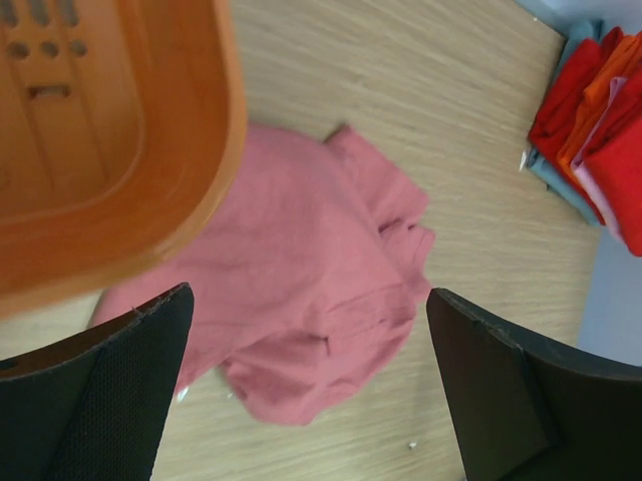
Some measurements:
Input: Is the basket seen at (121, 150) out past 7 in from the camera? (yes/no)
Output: Yes
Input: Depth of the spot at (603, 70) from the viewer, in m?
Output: 0.526 m
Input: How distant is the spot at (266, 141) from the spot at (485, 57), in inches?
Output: 13.6 in
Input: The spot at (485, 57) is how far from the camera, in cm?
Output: 48.9 cm
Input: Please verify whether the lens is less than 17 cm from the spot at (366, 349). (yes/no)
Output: No
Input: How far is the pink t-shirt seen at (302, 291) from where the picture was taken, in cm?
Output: 33.4 cm
